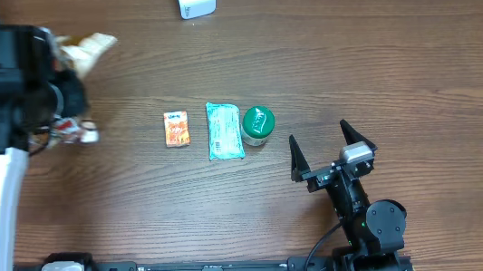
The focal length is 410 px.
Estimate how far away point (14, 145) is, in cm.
42.0
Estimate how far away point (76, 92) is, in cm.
58.9
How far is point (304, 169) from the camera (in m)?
0.689
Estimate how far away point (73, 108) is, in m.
0.592
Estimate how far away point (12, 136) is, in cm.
41.4
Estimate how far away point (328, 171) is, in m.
0.684
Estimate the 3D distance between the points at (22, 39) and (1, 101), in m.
0.098
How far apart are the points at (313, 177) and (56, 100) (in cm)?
42.4
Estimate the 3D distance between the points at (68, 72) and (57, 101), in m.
0.050
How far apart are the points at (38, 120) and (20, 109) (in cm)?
4.5
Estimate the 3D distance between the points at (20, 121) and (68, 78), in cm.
17.2
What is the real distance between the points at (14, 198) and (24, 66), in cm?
15.4
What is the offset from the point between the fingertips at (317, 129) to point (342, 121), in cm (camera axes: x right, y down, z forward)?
4.5, -1.3, -0.2
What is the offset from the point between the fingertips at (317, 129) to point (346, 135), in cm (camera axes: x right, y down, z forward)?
5.4, 1.2, 0.3
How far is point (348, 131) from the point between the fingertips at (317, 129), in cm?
5.6
